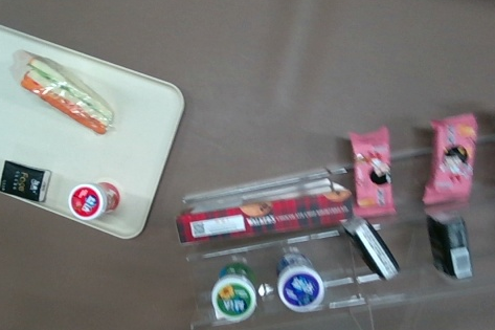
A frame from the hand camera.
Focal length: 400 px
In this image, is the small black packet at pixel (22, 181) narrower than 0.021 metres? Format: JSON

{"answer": false}

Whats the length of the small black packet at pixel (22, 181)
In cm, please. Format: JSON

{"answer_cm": 7.6}

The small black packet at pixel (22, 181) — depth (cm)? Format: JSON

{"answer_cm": 66.3}

